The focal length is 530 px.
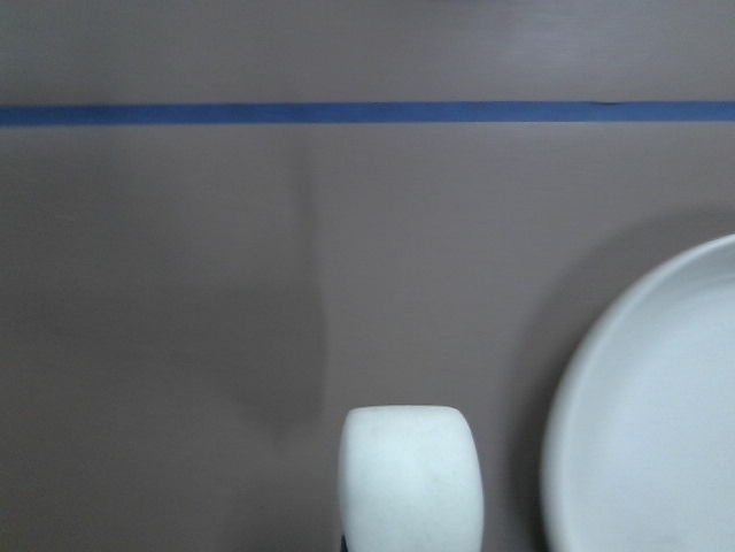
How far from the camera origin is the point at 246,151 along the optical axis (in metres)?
0.246

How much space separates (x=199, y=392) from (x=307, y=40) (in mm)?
170

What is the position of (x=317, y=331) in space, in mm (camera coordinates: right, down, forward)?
(-23, 24, 242)

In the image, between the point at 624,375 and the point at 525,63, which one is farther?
the point at 525,63

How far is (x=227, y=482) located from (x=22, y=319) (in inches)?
4.62

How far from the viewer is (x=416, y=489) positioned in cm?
11.7

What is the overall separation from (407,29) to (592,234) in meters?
0.131

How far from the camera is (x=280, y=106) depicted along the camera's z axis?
249 millimetres

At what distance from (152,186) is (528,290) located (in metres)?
0.180

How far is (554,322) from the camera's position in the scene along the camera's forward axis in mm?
247

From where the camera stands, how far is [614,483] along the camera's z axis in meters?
0.234

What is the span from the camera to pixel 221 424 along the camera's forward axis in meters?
0.237

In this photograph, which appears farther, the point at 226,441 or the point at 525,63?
the point at 525,63

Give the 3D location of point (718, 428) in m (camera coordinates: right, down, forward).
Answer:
(0.160, 0.068, 0.242)

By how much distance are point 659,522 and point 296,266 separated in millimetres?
197

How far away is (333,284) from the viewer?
0.800 feet

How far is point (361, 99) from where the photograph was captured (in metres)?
0.251

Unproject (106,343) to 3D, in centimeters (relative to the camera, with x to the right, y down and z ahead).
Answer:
(-11.7, 2.9, 23.9)

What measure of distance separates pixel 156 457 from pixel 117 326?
6.0 cm

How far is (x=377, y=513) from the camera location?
0.117 m
